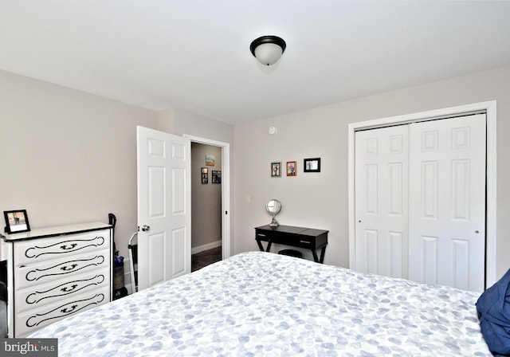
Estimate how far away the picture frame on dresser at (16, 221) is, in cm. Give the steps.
Endpoints: (4, 227), (30, 227)
Physical size ≈ 23.9 cm
Size in pixels = 30 - 4 = 26 px
Focal length ≈ 240 px
Distance = focal length * physical size / size in pixels = 240 * 23.9 / 26 = 220.6 cm
